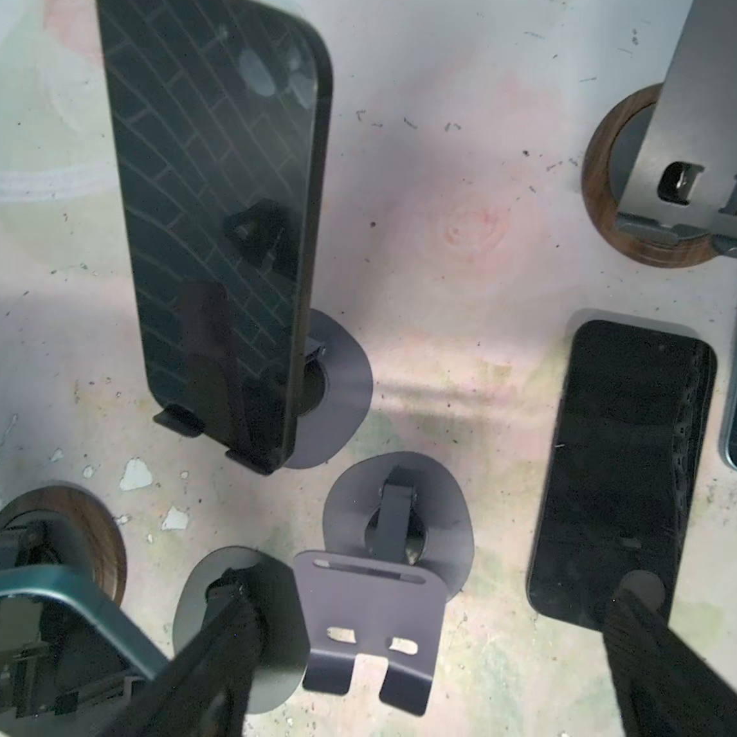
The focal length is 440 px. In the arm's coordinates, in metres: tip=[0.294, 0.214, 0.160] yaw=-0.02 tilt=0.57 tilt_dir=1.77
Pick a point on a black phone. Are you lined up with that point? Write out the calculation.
Black phone: pixel (639, 381)
Spot straight below the gripper: (458, 490)
Gap right in the picture: about 0.095 m
Gap up in the picture: about 0.055 m
Picture right, in the arm's axes = (cos(yaw), sin(yaw)) = (cos(-0.02), sin(-0.02)) = (1.000, -0.020)
Picture up, in the arm's axes = (-sin(yaw), cos(yaw)) = (0.020, 1.000)
Move = gap right * picture right + gap up * picture up = 0.095 * (1.000, -0.020) + 0.055 * (0.020, 1.000) = (0.096, 0.053) m
Target = tip + move = (0.294, 0.214) + (0.096, 0.053) = (0.390, 0.267) m
Length of the move = sqrt(0.096^2 + 0.053^2) = 0.110 m
Lined up (within 0.02 m)? 0.110 >= 0.02, so no
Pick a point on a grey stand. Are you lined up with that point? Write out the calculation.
Grey stand: pixel (339, 384)
Spot straight below the gripper: (458, 490)
Gap right in the picture: about -0.068 m
Gap up in the picture: about 0.056 m
Picture right, in the arm's axes = (cos(yaw), sin(yaw)) = (cos(-0.02), sin(-0.02)) = (1.000, -0.020)
Picture up, in the arm's axes = (-sin(yaw), cos(yaw)) = (0.020, 1.000)
Move = gap right * picture right + gap up * picture up = -0.068 * (1.000, -0.020) + 0.056 * (0.020, 1.000) = (-0.067, 0.057) m
Target = tip + move = (0.294, 0.214) + (-0.067, 0.057) = (0.227, 0.271) m
Length of the move = sqrt((-0.067)^2 + 0.057^2) = 0.088 m
Lined up (within 0.02 m)? 0.088 >= 0.02, so no
